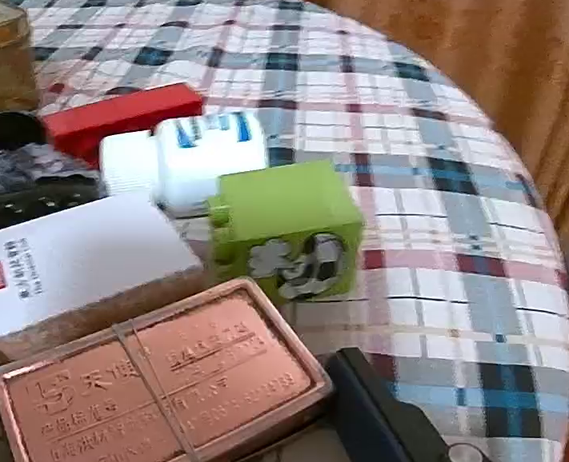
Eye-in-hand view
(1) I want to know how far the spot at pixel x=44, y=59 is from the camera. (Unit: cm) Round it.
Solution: 28 cm
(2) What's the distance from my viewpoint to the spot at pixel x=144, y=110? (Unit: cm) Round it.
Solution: 18 cm
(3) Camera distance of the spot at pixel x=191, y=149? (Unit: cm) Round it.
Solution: 16 cm
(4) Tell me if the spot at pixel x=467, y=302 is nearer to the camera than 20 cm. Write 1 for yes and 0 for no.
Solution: 1
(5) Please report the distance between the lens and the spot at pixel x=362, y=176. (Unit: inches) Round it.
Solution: 8 in
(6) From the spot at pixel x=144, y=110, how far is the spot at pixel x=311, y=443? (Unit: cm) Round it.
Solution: 13 cm
